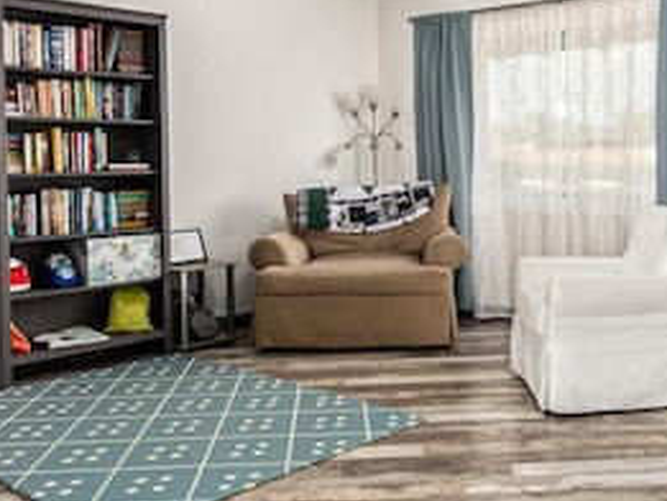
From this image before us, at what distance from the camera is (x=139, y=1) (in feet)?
16.8

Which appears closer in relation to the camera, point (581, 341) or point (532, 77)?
point (581, 341)

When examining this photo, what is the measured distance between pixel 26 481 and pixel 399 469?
1309mm

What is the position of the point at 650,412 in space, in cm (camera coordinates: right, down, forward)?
(143, 74, 343)

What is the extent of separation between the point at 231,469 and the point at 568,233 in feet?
9.32

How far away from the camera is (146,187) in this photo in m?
5.21

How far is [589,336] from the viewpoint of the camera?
3418 mm

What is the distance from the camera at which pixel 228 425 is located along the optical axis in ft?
11.9

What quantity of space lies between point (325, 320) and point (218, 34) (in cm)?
211

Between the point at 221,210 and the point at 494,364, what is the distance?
225 cm

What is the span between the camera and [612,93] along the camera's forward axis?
466 cm

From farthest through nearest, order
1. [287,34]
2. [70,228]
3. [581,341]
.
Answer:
[287,34], [70,228], [581,341]

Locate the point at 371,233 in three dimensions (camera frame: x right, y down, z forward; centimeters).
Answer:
(28, -12, 536)

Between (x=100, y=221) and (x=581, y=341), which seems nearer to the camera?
(x=581, y=341)

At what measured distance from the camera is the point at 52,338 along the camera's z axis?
482 cm

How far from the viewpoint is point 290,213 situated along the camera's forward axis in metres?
5.48

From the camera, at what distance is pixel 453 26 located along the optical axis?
17.9 feet

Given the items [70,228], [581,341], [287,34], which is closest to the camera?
[581,341]

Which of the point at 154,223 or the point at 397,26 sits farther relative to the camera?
the point at 397,26

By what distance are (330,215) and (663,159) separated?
2207 millimetres

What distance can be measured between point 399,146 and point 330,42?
96 cm

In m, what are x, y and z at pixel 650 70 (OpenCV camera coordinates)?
(1.93, -1.10, 4.44)

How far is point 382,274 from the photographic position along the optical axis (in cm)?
472
